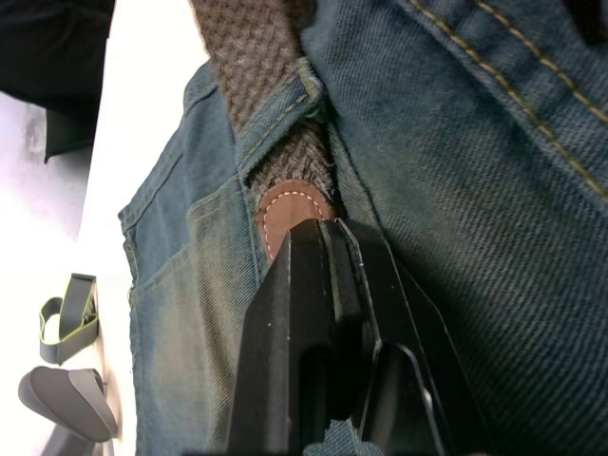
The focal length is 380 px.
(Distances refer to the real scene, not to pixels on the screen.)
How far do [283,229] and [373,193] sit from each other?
0.028m

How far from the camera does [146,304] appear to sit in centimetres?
27.0

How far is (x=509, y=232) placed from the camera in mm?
67

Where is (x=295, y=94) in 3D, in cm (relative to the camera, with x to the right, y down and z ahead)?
(-0.2, -3.5, 9.9)

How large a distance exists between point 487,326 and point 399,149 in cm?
4.0

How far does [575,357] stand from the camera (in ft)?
0.200

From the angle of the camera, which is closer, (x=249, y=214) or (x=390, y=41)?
(x=390, y=41)

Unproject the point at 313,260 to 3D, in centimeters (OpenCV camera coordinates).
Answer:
(0.2, 0.6, 6.7)

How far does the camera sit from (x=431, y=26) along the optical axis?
0.233ft

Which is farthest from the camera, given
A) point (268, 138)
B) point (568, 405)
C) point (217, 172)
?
point (217, 172)

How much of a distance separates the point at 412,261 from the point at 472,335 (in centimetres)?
1.9

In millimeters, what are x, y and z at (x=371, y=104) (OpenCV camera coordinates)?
(16, -28, 86)

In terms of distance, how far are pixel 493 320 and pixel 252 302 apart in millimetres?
45

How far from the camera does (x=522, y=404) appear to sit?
0.066 metres

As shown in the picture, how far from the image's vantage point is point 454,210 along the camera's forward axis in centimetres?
7.5

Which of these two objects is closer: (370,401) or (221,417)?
(370,401)

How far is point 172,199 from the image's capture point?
0.220 m

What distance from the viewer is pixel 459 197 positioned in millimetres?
73

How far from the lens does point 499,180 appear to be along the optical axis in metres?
0.068

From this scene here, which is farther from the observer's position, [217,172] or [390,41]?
[217,172]

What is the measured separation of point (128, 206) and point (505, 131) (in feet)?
0.986

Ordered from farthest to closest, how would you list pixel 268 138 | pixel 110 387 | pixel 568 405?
pixel 110 387 > pixel 268 138 > pixel 568 405
